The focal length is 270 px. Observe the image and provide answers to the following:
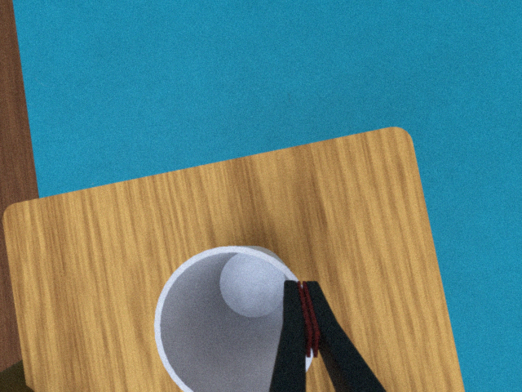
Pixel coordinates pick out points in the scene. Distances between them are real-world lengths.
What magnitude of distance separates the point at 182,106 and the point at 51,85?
117 millimetres

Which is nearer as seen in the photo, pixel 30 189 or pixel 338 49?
pixel 338 49

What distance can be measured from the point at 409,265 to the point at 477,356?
7.8 centimetres

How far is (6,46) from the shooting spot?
3.116 ft

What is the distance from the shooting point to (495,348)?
18.9cm

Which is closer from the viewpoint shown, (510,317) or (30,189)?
(510,317)

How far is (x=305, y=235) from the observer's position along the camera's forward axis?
0.667ft

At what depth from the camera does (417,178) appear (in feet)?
0.644

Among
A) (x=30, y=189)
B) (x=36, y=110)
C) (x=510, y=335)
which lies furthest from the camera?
(x=30, y=189)

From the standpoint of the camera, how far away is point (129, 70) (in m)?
0.221

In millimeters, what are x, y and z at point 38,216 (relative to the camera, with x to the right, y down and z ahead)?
(-187, 17, 225)

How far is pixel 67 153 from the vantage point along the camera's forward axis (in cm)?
22.5

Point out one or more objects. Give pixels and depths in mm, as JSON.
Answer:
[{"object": "cup", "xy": [223, 320], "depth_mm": 187}]

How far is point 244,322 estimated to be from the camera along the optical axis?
19.4 centimetres

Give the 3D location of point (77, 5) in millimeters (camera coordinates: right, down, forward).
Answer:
(-155, -161, 227)

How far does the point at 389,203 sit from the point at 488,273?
0.275 feet

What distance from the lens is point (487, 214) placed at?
0.628 feet

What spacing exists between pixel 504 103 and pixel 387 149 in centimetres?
8.7
